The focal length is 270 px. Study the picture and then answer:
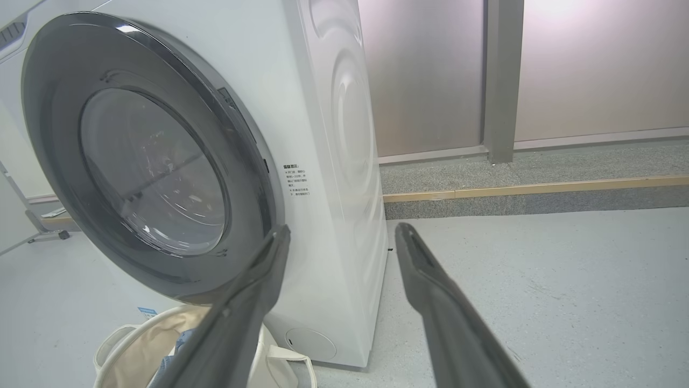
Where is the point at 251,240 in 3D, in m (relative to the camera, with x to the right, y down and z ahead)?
(-0.138, 0.072, 0.410)

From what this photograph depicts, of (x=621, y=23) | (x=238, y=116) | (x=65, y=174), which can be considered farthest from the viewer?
(x=621, y=23)

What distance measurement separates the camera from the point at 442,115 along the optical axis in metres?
1.162

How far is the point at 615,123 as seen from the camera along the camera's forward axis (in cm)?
100.3

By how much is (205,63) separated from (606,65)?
4.377ft

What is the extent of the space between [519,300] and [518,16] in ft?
3.088

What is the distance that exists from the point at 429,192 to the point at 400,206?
121 mm

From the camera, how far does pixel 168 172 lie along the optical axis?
1.563 ft

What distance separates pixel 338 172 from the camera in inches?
16.72

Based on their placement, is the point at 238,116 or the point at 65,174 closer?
the point at 238,116

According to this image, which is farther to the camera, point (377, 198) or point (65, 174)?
point (377, 198)

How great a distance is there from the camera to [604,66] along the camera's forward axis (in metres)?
0.923

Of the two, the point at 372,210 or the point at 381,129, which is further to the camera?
the point at 381,129

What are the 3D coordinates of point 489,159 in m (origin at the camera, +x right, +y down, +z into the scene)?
(0.639, -0.146, 1.122)

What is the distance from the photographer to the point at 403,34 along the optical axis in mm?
1044

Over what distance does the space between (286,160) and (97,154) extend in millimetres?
392

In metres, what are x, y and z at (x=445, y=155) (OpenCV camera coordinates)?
(0.474, -0.173, 1.189)

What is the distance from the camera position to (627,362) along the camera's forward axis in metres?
0.469

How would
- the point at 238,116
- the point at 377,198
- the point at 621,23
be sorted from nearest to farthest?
the point at 238,116
the point at 377,198
the point at 621,23

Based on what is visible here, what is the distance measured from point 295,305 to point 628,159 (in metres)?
1.278

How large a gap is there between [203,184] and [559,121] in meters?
1.305

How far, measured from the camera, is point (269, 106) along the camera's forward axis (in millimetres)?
333

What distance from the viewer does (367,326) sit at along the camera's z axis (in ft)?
1.822
